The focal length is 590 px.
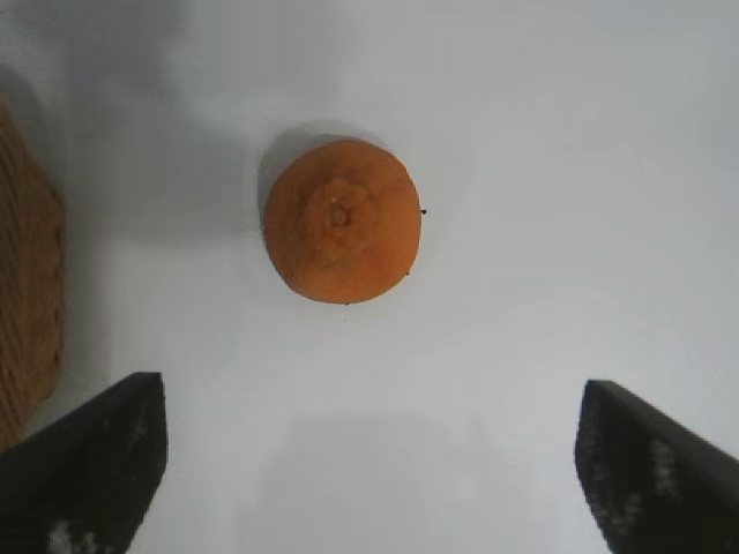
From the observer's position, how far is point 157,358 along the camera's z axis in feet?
1.13

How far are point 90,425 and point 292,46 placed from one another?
0.963 feet

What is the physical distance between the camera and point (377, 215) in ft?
0.96

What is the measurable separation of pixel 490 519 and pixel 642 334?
0.438ft

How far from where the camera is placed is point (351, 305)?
0.34 meters

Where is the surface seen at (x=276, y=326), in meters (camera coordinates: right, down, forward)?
(-0.056, 0.036, 0.341)

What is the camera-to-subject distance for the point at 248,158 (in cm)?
34.4

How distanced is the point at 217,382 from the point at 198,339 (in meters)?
0.03

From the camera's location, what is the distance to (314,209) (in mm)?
286

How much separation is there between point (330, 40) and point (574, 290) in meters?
0.20

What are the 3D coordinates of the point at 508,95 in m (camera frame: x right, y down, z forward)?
(0.077, -0.096, 0.338)

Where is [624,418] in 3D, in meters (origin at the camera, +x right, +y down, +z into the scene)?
(0.043, 0.027, 0.104)

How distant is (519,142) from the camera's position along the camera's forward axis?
336 millimetres

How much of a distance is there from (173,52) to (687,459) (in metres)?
0.34

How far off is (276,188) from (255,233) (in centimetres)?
3.4

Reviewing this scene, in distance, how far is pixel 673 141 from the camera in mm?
332

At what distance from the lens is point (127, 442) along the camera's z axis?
4.07 inches

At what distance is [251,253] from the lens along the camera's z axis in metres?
0.34
